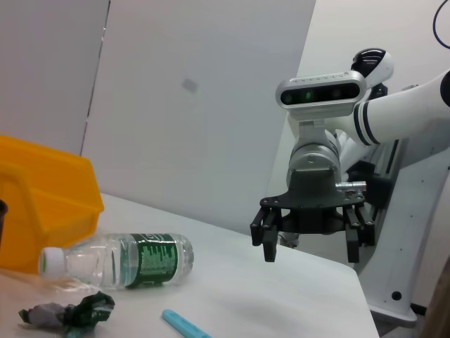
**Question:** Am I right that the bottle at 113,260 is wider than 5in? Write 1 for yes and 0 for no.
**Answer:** 0

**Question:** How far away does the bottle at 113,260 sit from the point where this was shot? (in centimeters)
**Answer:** 47.5

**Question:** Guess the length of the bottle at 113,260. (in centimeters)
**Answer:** 18.3

